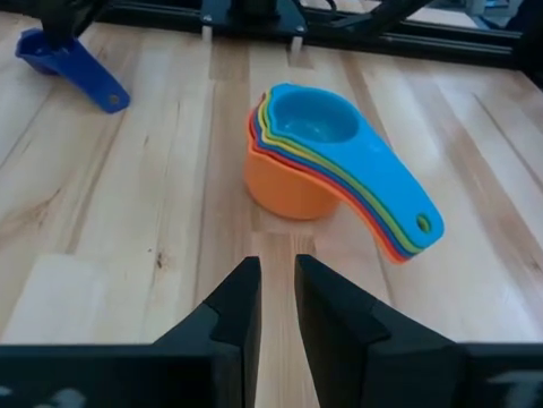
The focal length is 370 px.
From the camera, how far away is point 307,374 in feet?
0.636

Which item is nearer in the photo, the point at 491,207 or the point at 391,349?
the point at 391,349

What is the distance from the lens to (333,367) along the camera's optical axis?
0.245 ft

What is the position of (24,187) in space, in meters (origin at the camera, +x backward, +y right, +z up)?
(-0.239, -0.171, 0.011)

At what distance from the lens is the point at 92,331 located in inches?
7.30

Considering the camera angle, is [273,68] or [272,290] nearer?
[272,290]

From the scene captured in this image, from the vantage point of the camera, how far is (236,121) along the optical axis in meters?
0.330

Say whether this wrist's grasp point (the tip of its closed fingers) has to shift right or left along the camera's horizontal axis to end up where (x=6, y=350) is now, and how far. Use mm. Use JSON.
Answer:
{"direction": "left", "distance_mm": 27}

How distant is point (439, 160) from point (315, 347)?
30.2 centimetres

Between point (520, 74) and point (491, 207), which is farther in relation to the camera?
point (520, 74)

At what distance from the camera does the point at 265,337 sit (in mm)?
203

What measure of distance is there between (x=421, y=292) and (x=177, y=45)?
34.7 cm

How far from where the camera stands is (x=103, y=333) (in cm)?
18.6

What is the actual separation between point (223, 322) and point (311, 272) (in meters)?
0.033

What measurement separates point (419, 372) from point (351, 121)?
20.7cm

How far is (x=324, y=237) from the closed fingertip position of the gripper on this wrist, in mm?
153

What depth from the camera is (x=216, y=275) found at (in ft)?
0.728

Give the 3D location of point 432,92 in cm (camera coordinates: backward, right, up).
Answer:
(-42.7, 18.0, 12.5)

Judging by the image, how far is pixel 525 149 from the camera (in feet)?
1.247

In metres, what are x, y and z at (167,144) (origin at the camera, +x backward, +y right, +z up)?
(-0.294, -0.085, 0.048)

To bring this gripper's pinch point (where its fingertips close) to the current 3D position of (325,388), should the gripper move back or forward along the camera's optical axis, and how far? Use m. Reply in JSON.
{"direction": "back", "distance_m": 0.030}

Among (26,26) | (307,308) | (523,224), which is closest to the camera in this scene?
(307,308)

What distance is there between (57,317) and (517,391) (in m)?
0.208

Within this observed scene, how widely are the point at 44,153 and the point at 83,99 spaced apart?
75 mm

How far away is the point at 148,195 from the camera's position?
254mm

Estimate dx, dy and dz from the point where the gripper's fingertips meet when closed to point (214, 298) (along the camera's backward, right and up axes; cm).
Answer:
(3.5, -1.3, 0.1)

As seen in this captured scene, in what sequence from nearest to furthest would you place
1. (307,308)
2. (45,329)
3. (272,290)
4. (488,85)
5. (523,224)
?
(307,308) < (45,329) < (272,290) < (523,224) < (488,85)
